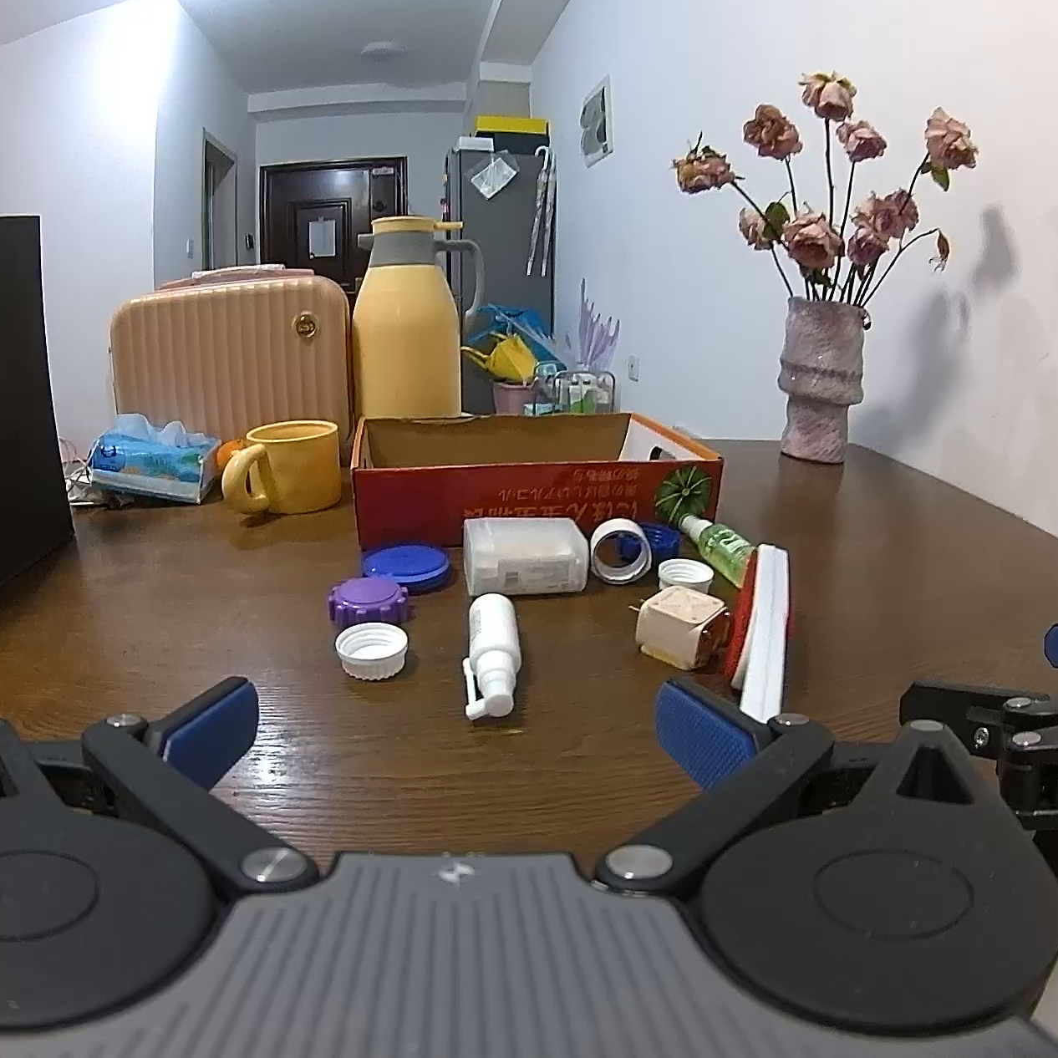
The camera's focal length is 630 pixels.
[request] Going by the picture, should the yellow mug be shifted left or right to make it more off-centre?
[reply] left
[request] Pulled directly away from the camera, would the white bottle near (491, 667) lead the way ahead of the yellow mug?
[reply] no
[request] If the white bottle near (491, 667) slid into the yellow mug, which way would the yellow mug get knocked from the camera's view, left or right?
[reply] left
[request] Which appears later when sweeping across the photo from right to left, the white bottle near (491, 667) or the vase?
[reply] the white bottle
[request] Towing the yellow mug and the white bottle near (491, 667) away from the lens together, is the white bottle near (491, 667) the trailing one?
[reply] yes
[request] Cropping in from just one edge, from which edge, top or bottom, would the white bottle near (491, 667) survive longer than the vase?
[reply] top
